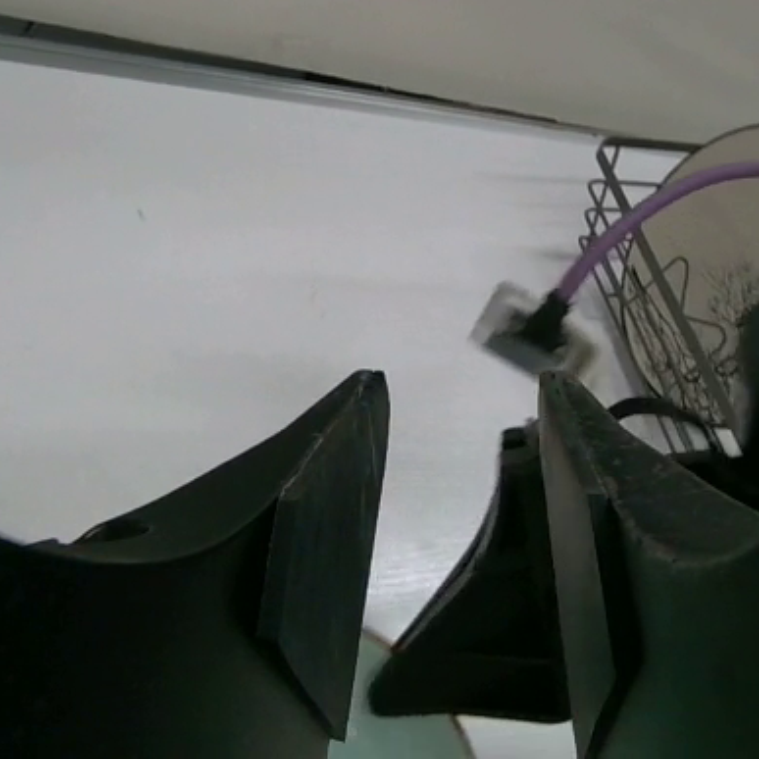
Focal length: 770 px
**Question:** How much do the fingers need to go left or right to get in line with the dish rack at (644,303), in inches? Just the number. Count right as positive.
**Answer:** +4.8

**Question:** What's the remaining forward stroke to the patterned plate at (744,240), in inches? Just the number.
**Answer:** 11.1

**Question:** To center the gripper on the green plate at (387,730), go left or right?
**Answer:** left

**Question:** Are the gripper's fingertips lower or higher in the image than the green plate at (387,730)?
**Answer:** higher

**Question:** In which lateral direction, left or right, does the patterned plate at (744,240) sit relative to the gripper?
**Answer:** right

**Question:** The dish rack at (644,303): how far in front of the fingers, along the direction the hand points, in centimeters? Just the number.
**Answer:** 27.6

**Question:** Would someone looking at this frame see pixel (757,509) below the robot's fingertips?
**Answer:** yes

